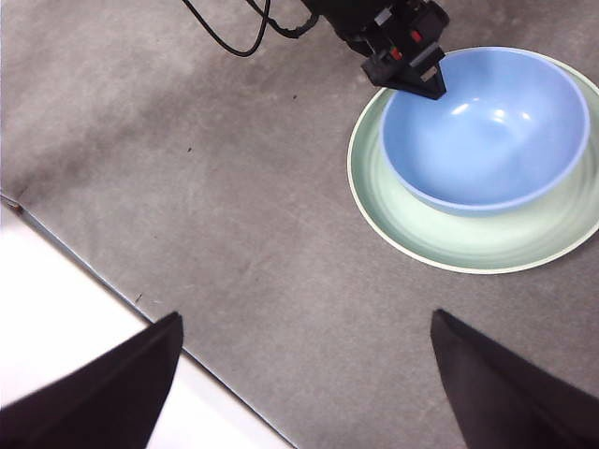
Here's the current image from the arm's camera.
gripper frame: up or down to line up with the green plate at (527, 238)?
down
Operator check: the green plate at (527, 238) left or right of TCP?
right
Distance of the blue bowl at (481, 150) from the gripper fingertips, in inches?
11.2
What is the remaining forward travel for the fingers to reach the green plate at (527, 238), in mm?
182
